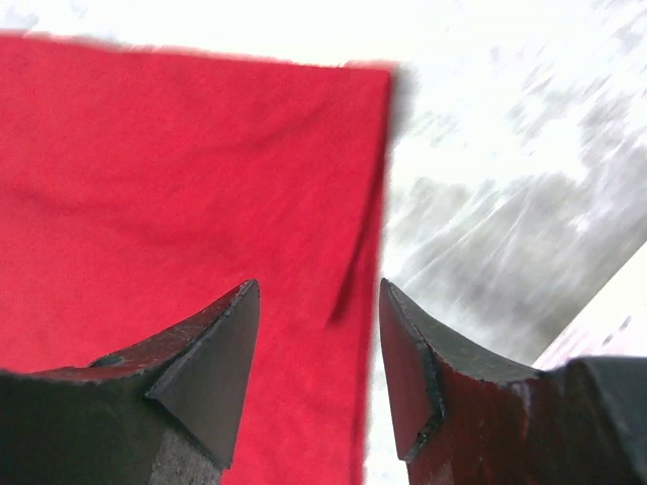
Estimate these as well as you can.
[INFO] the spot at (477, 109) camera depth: 176mm
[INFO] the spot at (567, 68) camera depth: 163mm
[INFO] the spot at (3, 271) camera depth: 286mm
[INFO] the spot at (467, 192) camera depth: 186mm
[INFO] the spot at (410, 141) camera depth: 187mm
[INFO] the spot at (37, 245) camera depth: 269mm
